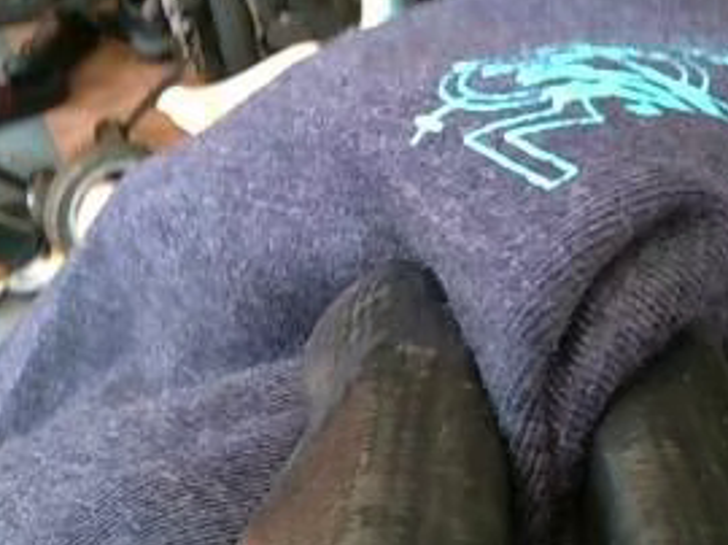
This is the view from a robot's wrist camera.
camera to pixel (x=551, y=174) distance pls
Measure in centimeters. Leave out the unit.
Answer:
7.7
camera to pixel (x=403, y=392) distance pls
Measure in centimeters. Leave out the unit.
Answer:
6.8
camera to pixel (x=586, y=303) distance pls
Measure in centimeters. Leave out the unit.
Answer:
6.9
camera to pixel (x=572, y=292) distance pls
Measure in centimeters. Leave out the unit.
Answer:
6.8
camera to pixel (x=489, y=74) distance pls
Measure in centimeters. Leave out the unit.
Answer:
10.3
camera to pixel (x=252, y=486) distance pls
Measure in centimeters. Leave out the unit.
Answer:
8.4
